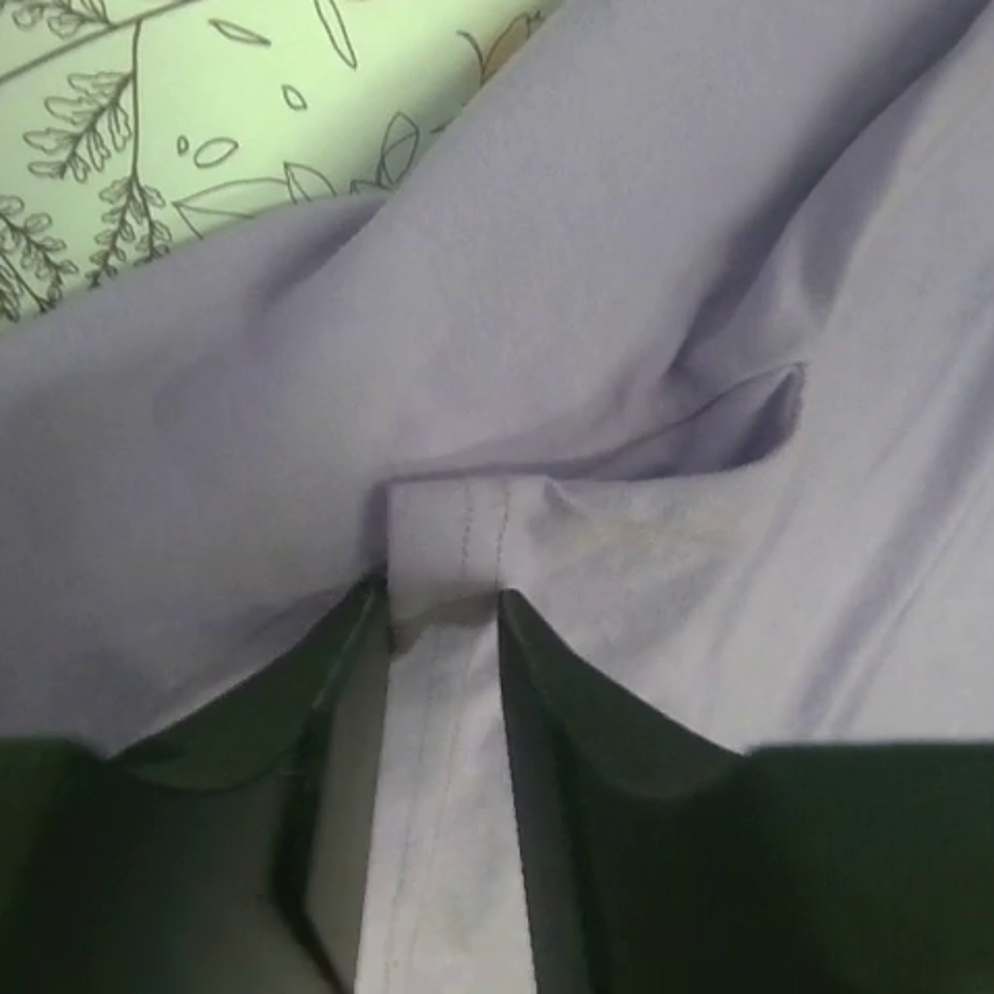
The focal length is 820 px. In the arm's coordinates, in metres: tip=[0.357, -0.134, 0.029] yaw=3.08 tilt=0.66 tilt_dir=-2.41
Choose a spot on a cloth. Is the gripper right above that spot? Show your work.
Cloth: pixel (721, 351)
Where the gripper would land: (417, 582)
Gap right in the picture ~ 0.068 m
Gap up in the picture ~ 0.038 m
Picture right, in the arm's axes = (cos(yaw), sin(yaw)) = (cos(3.08), sin(3.08)) = (-0.998, 0.062)
Picture up, in the arm's axes = (-sin(yaw), cos(yaw)) = (-0.062, -0.998)
Move = gap right * picture right + gap up * picture up = 0.068 * (-0.998, 0.062) + 0.038 * (-0.062, -0.998) = (-0.070, -0.034) m
New position = tip + move = (0.357, -0.134) + (-0.070, -0.034) = (0.287, -0.168) m
Length of the move = sqrt((-0.070)**2 + (-0.034)**2) = 0.078 m
Lined up (within 0.02 m)? 0.078 >= 0.02, so no
